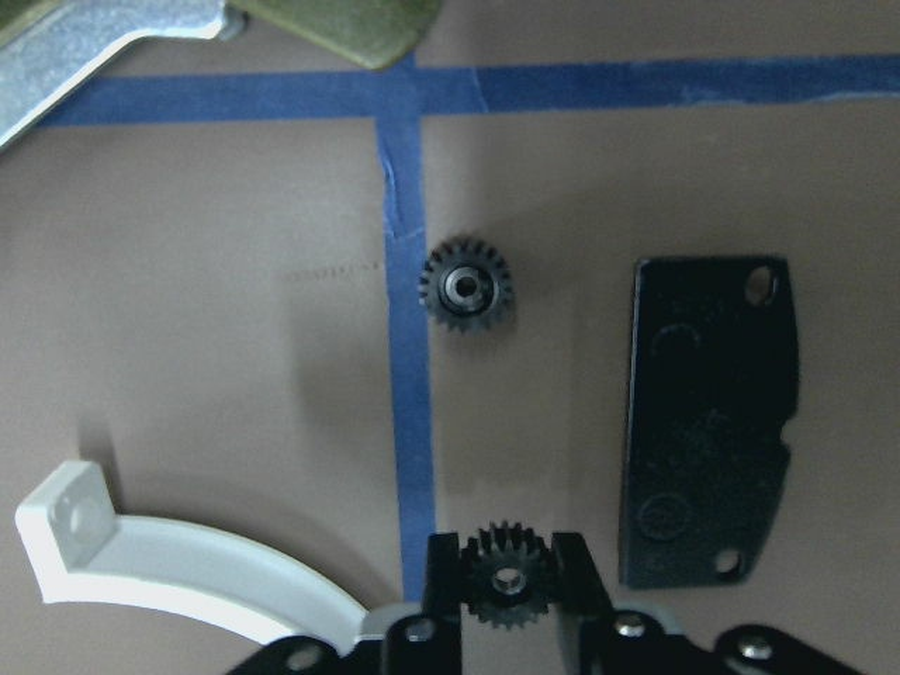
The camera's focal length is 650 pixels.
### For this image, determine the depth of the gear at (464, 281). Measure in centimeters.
The distance from the camera to the gear at (464, 281) is 15.3 cm.

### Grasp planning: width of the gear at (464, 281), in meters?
The width of the gear at (464, 281) is 0.022 m.

